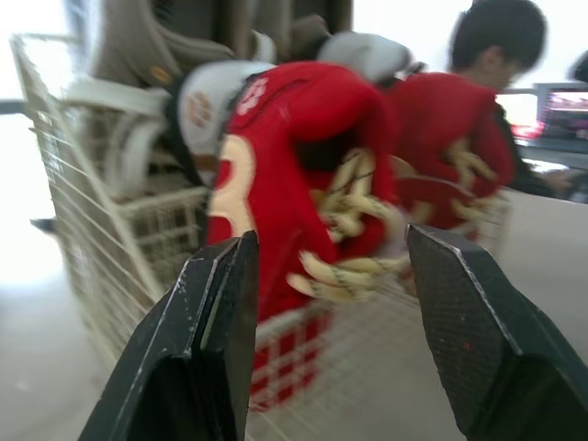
Compute the depth of point [158, 321] in camera coordinates. Answer: Roughly 62 millimetres.
Which sits closer to the camera, the red shoe at [294, 194] or point [243, 383], in this frame? Answer: Point [243, 383] is in front.
Please report the distance between the lens and point [251, 342]. Answer: 81 millimetres or so.
Of point [380, 50] and point [148, 335], which is a longer way from the camera? Answer: Point [380, 50] is farther.
Is it more than 100 millimetres from the camera to point [237, 286]? Answer: no
At what distance from the camera does point [154, 332] appear? Answer: The depth is 60 millimetres.
